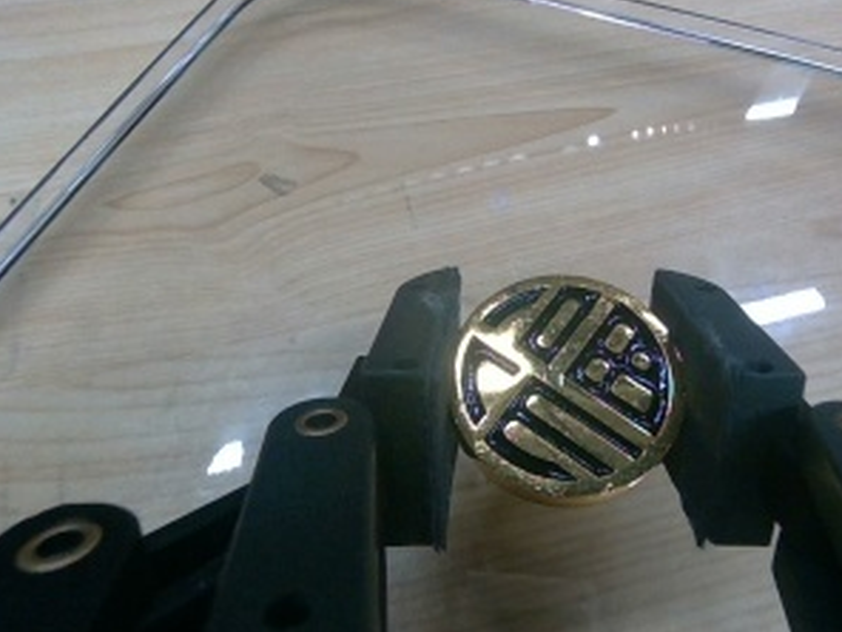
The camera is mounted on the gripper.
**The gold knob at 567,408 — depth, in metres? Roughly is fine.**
0.08

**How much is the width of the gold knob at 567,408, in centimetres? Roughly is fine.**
3

